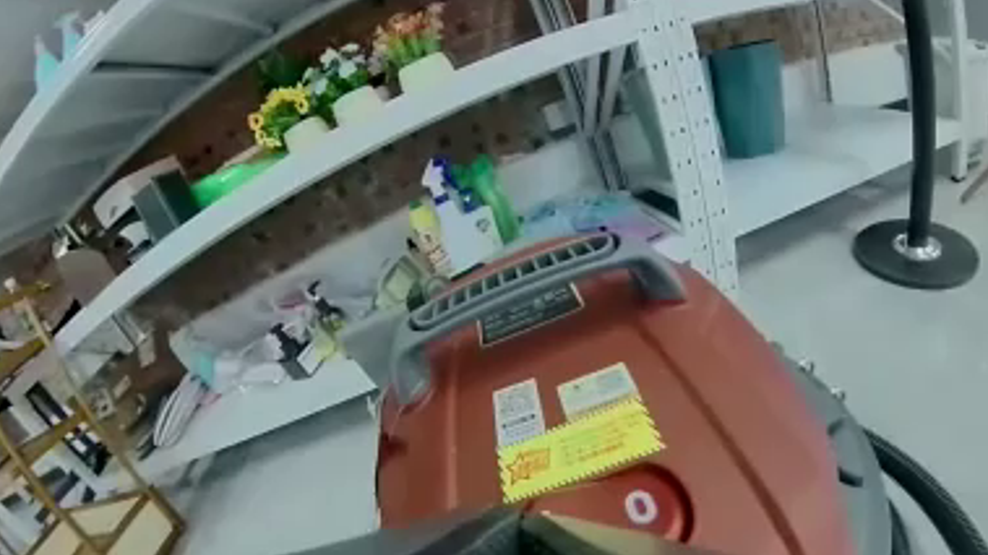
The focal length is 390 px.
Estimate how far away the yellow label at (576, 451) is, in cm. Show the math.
True size ≈ 6.2 cm
Edge pixels: (501, 484), (652, 420)
Size in pixels = √((652 - 501)² + (484 - 420)²) = 164 px
Distance = focal length × true size / size in pixels = 390 × 6.2 / 164 = 14.7 cm
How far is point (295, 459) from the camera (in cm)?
95.3
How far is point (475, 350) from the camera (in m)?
0.205
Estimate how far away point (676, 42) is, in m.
0.563
